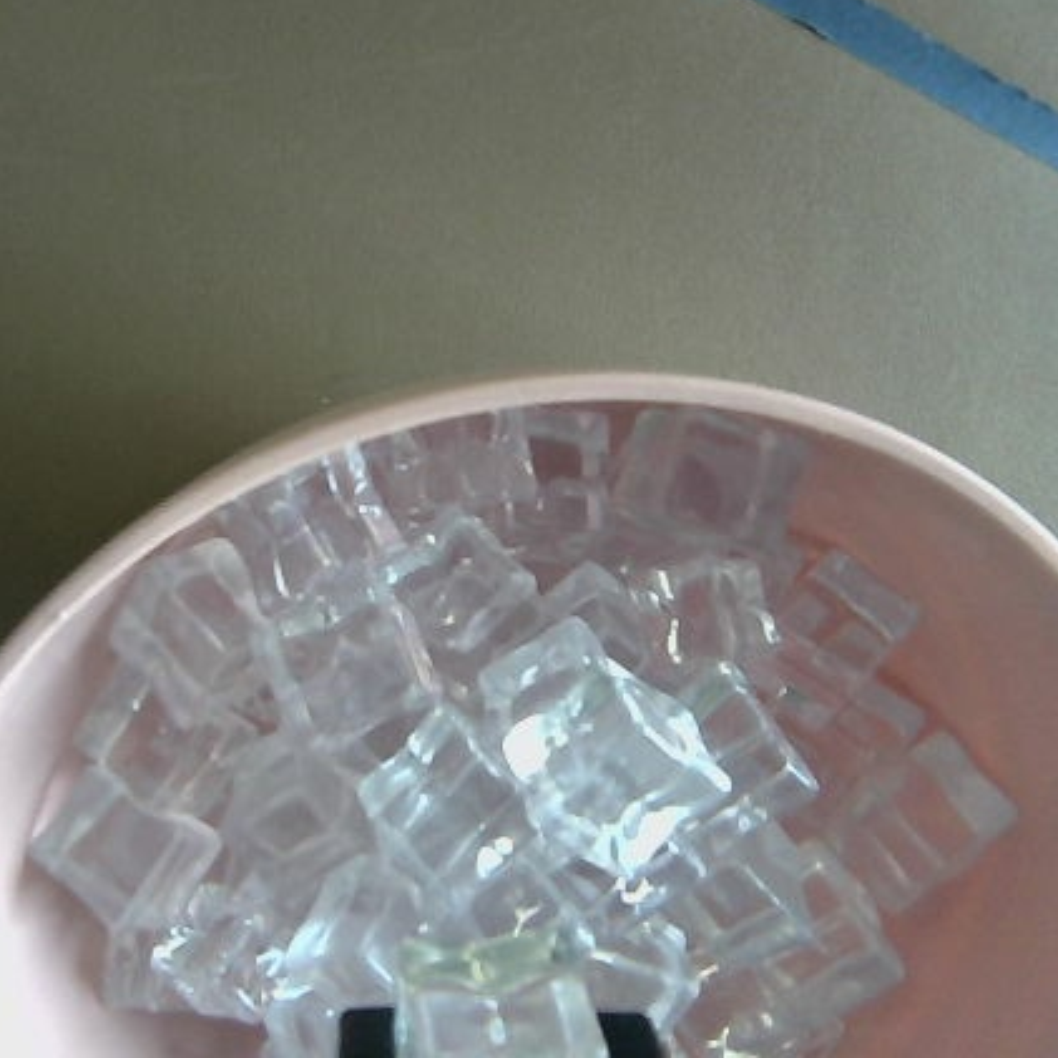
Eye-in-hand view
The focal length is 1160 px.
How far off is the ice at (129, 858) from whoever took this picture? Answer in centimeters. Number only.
21.4
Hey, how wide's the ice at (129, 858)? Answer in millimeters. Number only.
20
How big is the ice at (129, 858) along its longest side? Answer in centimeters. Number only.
2.9
